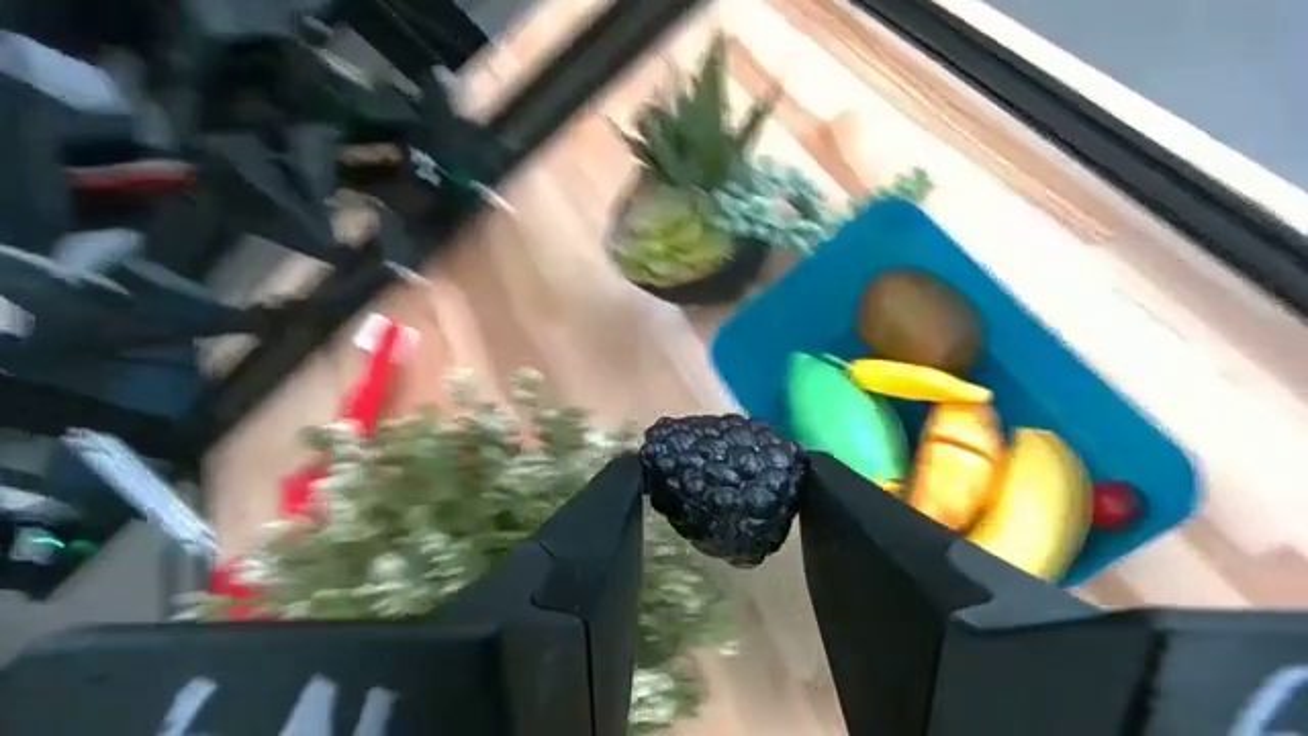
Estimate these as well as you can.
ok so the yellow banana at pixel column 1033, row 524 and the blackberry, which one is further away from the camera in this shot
Probably the yellow banana.
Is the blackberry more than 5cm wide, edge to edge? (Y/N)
N.
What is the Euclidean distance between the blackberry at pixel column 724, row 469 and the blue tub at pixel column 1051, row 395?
Roughly 26.2cm in a straight line.
